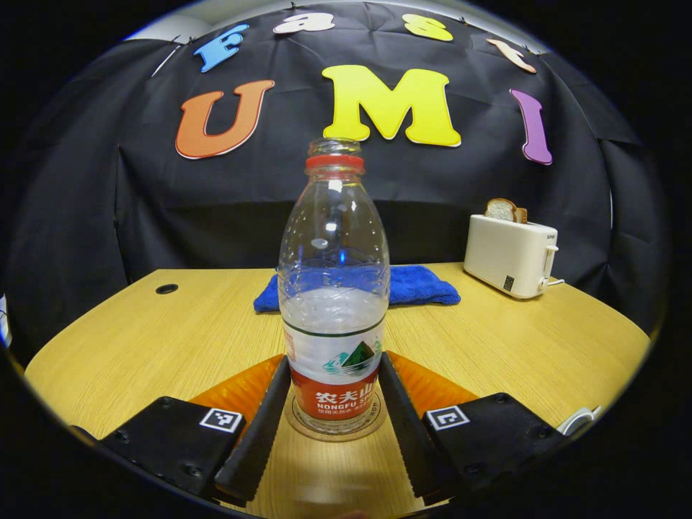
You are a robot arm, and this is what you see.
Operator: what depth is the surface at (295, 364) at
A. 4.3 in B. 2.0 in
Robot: A
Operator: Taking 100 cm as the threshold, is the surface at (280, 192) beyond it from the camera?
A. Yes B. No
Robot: B
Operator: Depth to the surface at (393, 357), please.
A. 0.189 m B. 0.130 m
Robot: B
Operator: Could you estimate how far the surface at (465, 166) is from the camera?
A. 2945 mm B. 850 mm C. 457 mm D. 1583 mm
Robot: C
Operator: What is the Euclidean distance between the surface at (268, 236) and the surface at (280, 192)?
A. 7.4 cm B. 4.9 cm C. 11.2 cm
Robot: C
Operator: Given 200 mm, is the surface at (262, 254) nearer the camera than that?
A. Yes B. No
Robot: B
